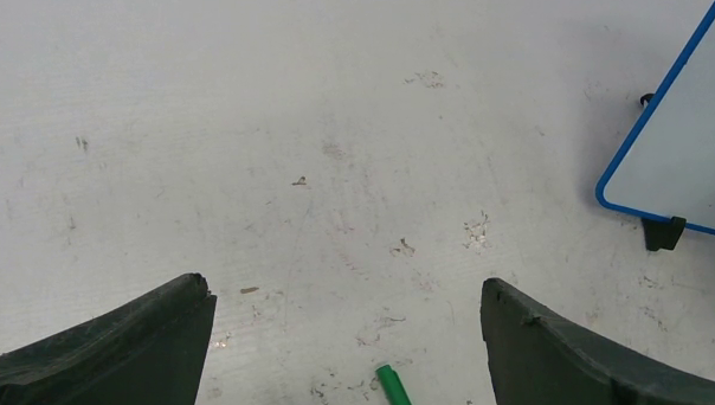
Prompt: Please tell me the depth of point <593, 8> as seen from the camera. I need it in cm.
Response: about 56.3 cm

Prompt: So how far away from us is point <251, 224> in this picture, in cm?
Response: about 37.8 cm

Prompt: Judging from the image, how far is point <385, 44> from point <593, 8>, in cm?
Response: about 26.1 cm

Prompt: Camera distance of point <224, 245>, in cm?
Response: about 36.7 cm

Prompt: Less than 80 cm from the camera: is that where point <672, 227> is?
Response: yes

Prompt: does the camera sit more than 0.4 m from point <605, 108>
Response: yes

